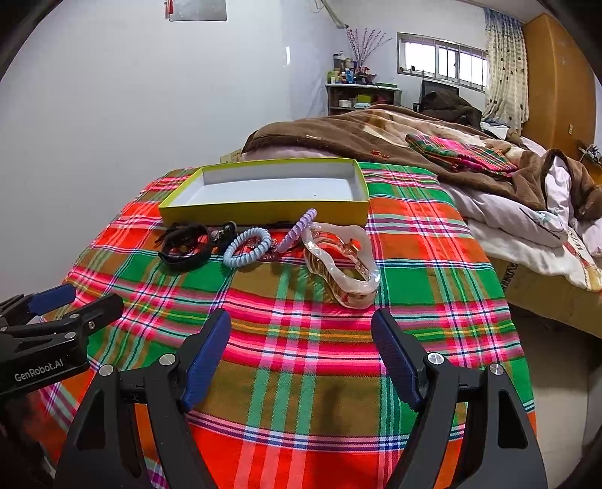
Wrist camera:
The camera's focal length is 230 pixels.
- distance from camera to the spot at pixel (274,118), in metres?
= 1.480
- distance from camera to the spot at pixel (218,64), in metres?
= 0.893
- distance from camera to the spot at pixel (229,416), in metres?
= 0.118
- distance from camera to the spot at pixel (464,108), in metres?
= 1.460
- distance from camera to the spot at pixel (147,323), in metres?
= 0.174
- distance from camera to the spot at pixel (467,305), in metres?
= 0.166
